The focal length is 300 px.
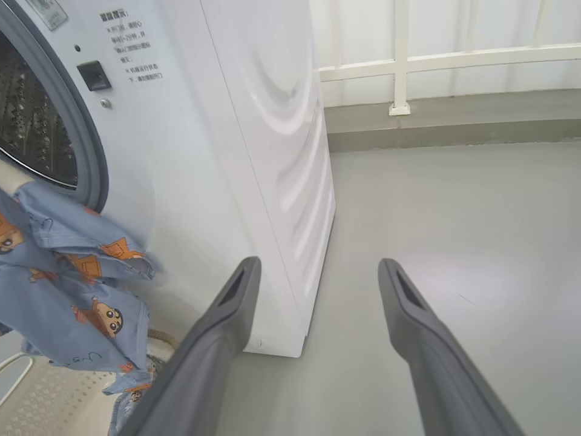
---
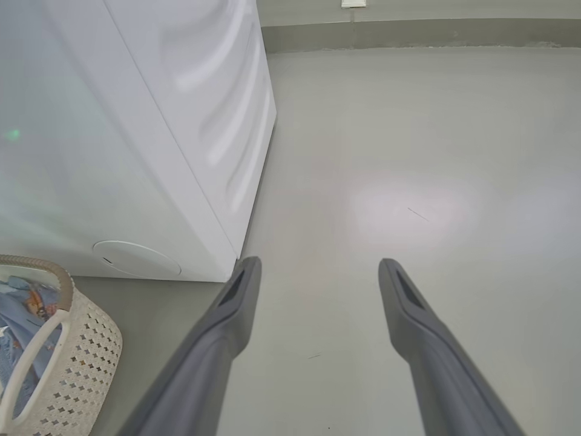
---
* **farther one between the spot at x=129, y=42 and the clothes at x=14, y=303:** the clothes at x=14, y=303
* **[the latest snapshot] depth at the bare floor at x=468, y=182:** 489 millimetres
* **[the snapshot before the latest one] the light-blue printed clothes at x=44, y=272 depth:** 318 millimetres
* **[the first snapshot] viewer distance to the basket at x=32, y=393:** 453 millimetres
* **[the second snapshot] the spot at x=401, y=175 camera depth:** 523 millimetres
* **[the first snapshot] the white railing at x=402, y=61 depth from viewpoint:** 856 millimetres
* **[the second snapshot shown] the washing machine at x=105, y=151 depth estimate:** 238 millimetres
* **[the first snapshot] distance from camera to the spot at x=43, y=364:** 470 millimetres
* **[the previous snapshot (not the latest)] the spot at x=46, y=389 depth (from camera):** 471 millimetres
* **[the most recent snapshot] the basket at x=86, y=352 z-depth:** 329 millimetres
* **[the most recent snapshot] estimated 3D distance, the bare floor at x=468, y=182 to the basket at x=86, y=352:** 593 millimetres
